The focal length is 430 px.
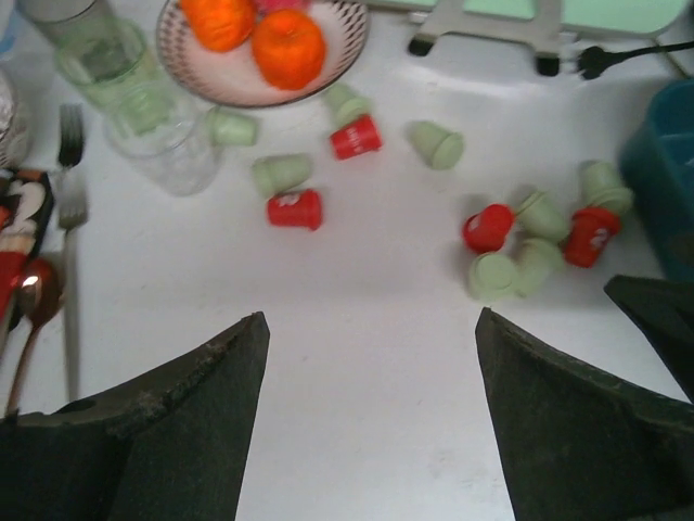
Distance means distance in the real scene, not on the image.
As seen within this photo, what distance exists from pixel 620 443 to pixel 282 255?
1.027 feet

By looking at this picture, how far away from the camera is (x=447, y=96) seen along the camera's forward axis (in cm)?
42.1

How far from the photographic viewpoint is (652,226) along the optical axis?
349 millimetres

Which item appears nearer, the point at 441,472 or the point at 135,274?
the point at 441,472

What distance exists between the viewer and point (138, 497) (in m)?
0.067

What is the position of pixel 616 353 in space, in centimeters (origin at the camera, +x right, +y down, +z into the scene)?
(21.1, 7.2, 33.1)

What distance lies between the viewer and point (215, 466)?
10.0cm

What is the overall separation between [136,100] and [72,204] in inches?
4.34

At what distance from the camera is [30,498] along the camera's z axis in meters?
0.047

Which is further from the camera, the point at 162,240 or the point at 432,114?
the point at 432,114

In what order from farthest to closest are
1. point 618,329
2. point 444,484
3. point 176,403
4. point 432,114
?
point 432,114, point 618,329, point 444,484, point 176,403

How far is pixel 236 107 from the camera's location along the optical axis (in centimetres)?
37.4

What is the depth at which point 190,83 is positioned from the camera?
1.304 ft

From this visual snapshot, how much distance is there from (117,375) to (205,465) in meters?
0.283

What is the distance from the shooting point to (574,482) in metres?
0.082

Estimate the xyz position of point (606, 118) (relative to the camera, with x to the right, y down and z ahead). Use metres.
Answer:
(0.252, -0.140, 0.409)

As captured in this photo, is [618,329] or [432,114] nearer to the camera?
[618,329]

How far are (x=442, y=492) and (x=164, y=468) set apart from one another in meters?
0.276

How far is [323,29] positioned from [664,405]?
17.95 inches

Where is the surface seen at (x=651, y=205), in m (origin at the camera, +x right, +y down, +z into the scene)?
(0.249, -0.046, 0.344)

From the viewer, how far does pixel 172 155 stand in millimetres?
323

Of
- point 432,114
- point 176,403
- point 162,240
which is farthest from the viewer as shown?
point 432,114

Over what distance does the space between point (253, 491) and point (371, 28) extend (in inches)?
17.71
